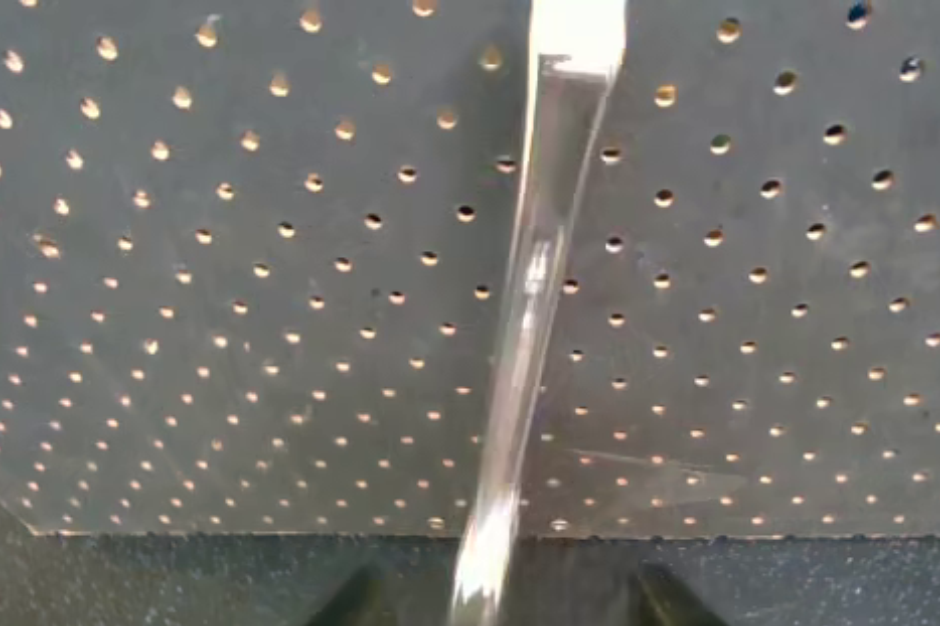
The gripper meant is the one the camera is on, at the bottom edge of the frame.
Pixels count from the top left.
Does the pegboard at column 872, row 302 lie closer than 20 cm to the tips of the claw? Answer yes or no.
Yes

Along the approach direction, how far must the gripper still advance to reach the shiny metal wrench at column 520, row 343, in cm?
11.6 cm

